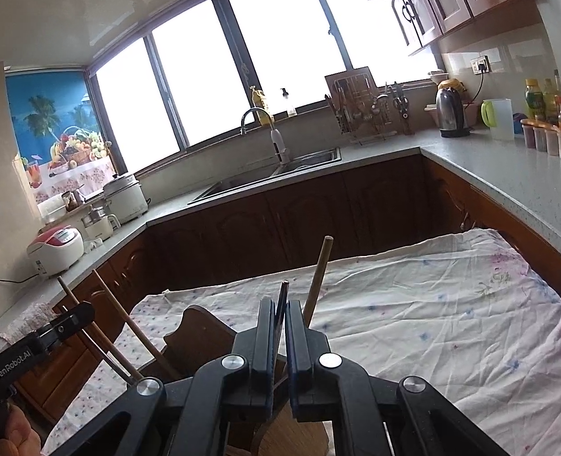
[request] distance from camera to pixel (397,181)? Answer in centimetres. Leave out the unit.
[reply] 108.9
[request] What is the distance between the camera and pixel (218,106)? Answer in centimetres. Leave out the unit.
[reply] 193.0
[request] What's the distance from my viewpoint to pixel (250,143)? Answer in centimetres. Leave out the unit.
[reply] 188.8
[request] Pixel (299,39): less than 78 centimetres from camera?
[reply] no
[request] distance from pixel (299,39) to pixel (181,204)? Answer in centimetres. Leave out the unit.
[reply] 140.9
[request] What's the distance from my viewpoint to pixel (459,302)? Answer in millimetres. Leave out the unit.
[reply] 301
